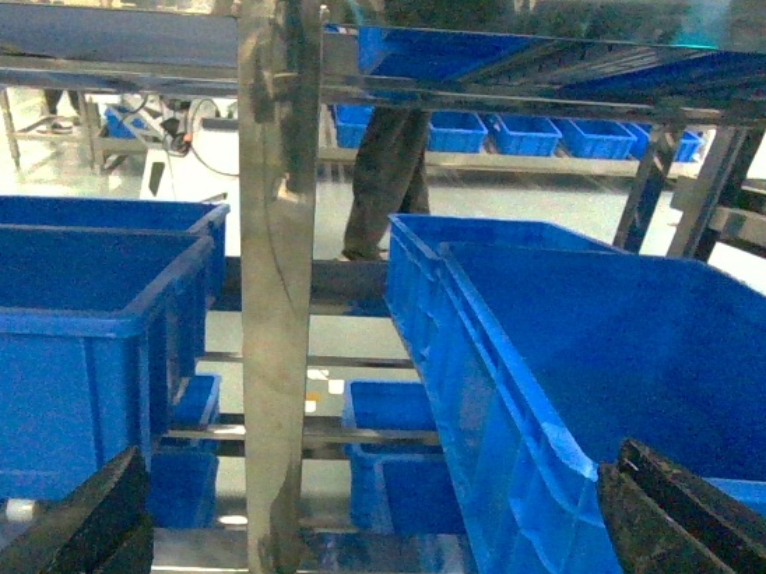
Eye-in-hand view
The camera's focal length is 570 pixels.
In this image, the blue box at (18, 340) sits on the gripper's left.
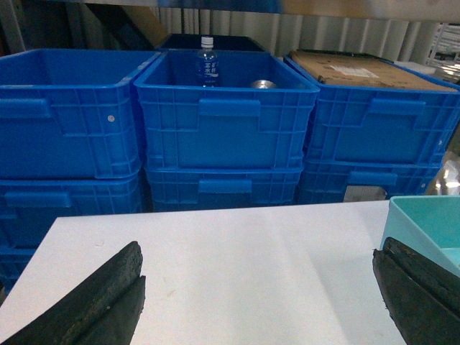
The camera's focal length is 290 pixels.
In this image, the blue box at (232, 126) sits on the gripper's left.
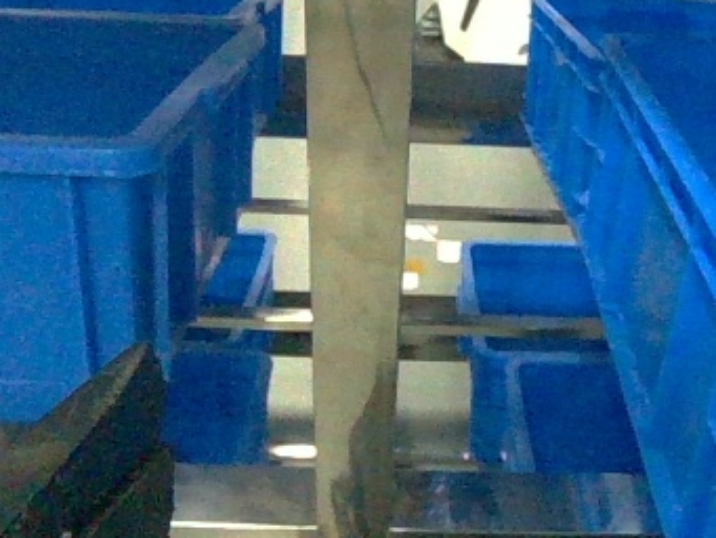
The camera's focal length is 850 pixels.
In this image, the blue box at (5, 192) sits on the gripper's left.
